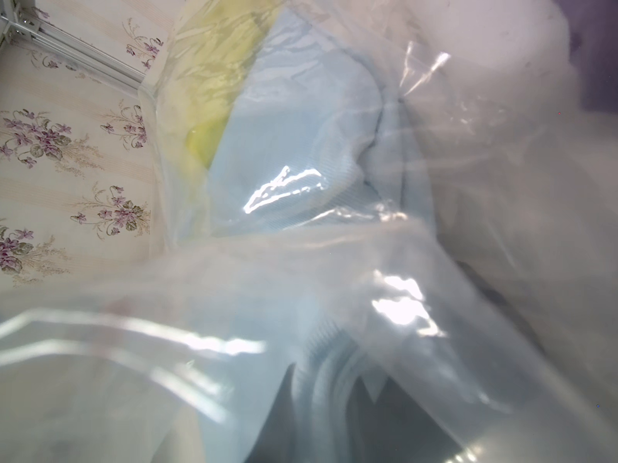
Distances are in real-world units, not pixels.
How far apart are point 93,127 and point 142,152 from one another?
4.08 inches

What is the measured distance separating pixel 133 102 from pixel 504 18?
0.807 metres

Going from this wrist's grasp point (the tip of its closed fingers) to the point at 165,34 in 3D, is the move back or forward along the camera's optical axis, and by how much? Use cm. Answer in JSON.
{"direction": "forward", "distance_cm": 48.1}

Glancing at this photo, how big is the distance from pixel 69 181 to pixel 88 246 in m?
0.137

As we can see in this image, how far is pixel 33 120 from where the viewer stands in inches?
22.14

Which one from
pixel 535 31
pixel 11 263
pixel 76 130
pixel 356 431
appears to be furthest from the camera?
pixel 76 130

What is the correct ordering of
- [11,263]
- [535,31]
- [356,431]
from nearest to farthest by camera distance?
[356,431] → [535,31] → [11,263]

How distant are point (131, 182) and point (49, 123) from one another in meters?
0.179

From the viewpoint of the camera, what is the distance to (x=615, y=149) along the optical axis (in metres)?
0.093

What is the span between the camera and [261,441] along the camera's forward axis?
0.213 feet

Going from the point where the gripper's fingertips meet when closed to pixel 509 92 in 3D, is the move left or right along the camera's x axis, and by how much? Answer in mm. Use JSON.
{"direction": "right", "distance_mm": 94}

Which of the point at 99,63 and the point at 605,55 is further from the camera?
the point at 99,63

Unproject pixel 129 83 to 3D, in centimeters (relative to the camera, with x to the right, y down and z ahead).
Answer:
(-45.4, -35.1, 67.3)

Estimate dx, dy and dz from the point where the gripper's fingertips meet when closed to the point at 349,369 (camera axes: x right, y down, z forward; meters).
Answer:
(0.013, 0.002, 0.010)

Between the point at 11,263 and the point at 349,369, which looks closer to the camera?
the point at 349,369

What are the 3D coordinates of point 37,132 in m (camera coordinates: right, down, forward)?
(-0.566, -0.193, 0.563)

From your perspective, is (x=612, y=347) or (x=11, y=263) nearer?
(x=612, y=347)

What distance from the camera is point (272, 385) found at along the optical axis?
4.95 inches

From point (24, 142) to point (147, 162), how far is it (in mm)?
211

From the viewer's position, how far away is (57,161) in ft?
1.890

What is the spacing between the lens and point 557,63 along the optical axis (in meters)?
0.112

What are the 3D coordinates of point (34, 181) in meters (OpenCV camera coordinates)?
(-0.558, -0.095, 0.549)

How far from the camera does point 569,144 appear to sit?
0.339 ft

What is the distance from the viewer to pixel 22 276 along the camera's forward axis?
1.699ft

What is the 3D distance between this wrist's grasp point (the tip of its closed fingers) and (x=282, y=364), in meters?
0.036

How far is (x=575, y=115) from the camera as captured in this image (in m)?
0.104
